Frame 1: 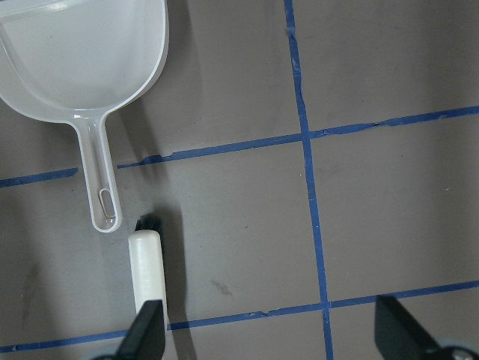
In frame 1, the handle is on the left.
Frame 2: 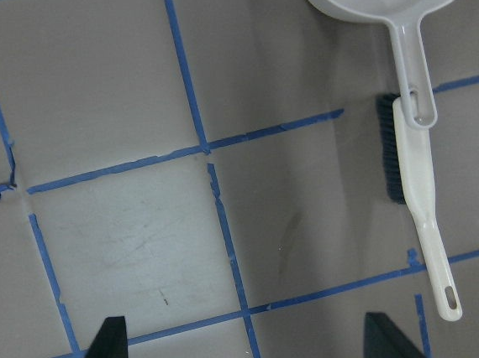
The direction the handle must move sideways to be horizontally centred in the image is left.
